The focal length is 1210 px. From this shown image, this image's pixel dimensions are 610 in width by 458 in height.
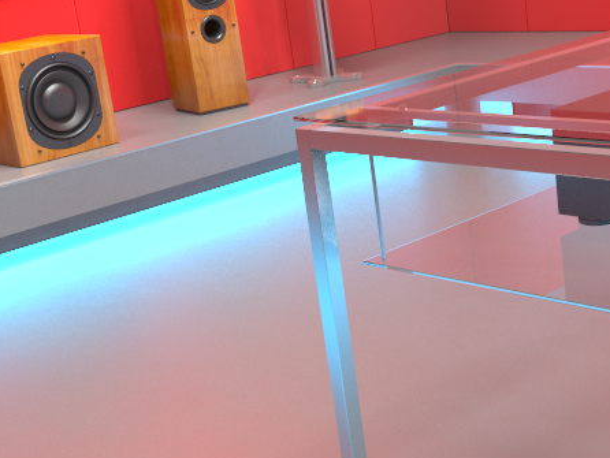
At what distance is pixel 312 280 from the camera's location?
3159mm

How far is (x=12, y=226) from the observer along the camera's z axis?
12.1 feet

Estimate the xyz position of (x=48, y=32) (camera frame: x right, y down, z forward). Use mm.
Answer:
(-941, -726, 4554)

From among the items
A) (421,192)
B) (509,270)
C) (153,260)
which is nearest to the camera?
(509,270)

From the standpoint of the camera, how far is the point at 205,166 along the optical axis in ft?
13.5

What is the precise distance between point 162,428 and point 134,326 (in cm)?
66

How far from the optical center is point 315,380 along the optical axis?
98.4 inches

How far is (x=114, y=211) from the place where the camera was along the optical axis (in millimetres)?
4135

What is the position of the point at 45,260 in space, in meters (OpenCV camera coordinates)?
(-0.78, 0.10, 3.73)

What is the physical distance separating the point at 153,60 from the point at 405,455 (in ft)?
10.00

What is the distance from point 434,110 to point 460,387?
104cm

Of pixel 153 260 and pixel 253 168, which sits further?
pixel 253 168

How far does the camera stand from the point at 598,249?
4.97 ft

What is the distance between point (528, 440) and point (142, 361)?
1007mm

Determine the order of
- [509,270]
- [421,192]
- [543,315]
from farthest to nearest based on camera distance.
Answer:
[421,192]
[543,315]
[509,270]

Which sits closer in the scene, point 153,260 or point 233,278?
point 233,278

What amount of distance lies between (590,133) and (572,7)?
4303 millimetres

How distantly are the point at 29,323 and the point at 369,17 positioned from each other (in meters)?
2.89

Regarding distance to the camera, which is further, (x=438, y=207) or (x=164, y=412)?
(x=438, y=207)

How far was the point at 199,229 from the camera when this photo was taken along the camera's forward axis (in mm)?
3847

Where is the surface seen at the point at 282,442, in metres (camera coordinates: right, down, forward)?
(-0.04, 0.39, 2.24)

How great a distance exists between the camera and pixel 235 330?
2873 mm

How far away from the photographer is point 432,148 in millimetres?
1342
